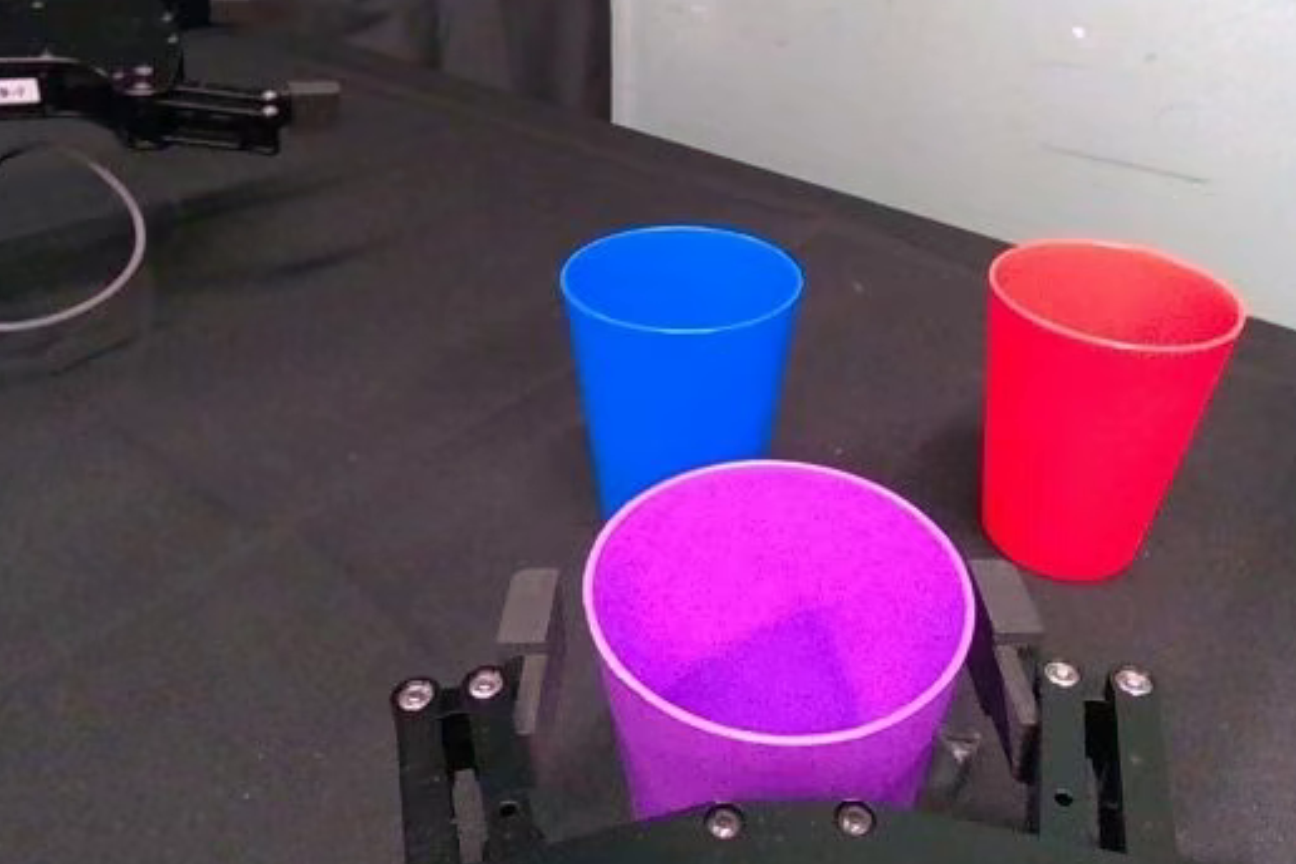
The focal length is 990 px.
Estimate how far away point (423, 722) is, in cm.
14.8
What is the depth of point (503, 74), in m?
0.95
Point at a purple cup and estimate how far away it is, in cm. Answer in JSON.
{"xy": [779, 641], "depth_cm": 19.0}
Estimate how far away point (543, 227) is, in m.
0.49
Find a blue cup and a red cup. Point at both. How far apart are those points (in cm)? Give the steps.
Blue cup: pixel (679, 357), depth: about 23.7 cm
Red cup: pixel (1106, 405), depth: about 24.1 cm
Gap across the image: about 10.5 cm
Depth gap = 24.1 - 23.7 = 0.4 cm
Distance = sqrt(gap across the image^2 + depth gap^2) = sqrt(10.5^2 + 0.4^2) = 10.5 cm
